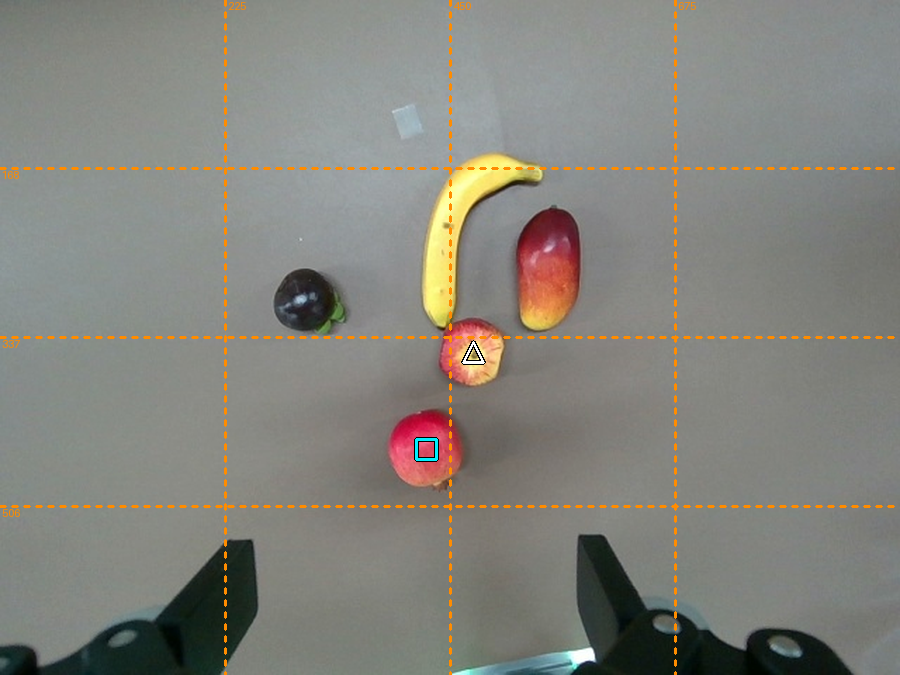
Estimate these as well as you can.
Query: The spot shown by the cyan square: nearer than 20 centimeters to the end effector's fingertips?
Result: No.
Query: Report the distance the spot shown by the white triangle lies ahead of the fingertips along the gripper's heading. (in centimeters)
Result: 37.2 centimeters along the approach axis.
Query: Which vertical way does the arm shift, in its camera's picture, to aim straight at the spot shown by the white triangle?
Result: Nudge it up.
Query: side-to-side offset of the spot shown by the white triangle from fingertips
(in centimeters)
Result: It's 2.8 centimeters to the right.
